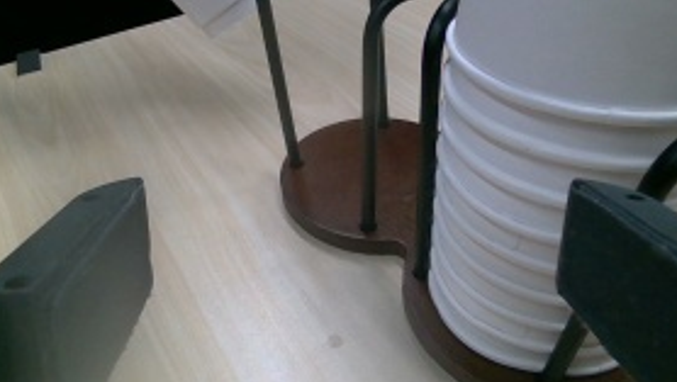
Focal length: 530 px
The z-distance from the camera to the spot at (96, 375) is 0.076 m.
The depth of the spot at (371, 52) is 0.197 m.
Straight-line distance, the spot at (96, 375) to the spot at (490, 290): 0.139 m.
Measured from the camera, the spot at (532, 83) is 0.133 m away.
